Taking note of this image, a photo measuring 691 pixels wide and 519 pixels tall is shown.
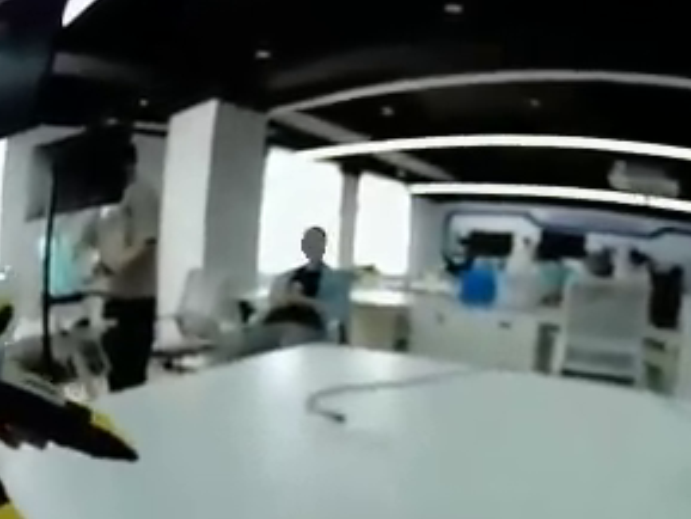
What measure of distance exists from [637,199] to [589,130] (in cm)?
113.8

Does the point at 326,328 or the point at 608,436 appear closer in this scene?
the point at 608,436

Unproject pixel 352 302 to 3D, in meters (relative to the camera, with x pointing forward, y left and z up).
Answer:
(3.396, -0.049, -0.289)

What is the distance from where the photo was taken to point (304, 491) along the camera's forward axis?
484 mm

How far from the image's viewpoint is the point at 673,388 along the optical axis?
224.0 centimetres

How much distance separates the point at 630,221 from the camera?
4921 mm

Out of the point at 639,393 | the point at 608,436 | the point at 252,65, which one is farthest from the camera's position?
the point at 252,65

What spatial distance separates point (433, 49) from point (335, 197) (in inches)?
110.23

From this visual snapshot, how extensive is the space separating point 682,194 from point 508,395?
16.881 ft

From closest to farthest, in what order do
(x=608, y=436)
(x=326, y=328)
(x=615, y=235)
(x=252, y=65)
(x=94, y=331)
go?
1. (x=608, y=436)
2. (x=94, y=331)
3. (x=326, y=328)
4. (x=252, y=65)
5. (x=615, y=235)

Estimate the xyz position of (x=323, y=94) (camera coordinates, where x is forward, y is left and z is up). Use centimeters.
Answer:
(433.8, 24.7, 147.2)

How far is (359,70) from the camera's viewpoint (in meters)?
3.850

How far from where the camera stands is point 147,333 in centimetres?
281.1

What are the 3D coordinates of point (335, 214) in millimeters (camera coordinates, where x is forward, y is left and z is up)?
(5950, 124, 535)

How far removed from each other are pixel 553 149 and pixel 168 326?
422.1 centimetres

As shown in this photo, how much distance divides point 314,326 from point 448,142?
3.088 meters

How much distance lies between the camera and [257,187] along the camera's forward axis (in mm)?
4639

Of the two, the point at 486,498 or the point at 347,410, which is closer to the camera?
the point at 486,498

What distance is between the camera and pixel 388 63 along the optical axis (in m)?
3.660

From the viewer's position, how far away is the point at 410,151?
5807 mm

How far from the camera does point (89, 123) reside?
12.871 ft

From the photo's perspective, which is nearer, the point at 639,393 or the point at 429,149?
the point at 639,393

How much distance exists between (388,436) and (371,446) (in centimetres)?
4.8
